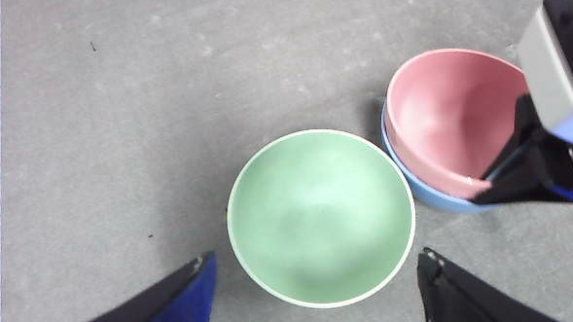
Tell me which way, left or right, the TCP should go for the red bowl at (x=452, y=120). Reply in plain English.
The lateral correction needed for the red bowl at (x=452, y=120) is to the right.
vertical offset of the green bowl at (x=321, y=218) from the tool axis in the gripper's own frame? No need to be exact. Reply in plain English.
The up/down move of the end effector in its own frame that lines it up with the green bowl at (x=321, y=218) is 12 centimeters down.
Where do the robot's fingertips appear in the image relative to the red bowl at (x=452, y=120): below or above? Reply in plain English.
In the image, the robot's fingertips are below the red bowl at (x=452, y=120).
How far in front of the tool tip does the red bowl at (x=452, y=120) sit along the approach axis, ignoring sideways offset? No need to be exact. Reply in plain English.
Along where the gripper points, the separation between its tips and the red bowl at (x=452, y=120) is 33 centimeters.
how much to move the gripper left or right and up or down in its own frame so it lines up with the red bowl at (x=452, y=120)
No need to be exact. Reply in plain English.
The in-plane displacement from the gripper axis to the red bowl at (x=452, y=120) amounts to 13 centimeters right and 3 centimeters down.
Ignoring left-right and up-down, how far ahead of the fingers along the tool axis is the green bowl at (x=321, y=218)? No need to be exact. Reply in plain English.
The forward distance from the fingertips along the gripper's axis to the green bowl at (x=321, y=218) is 28 centimeters.
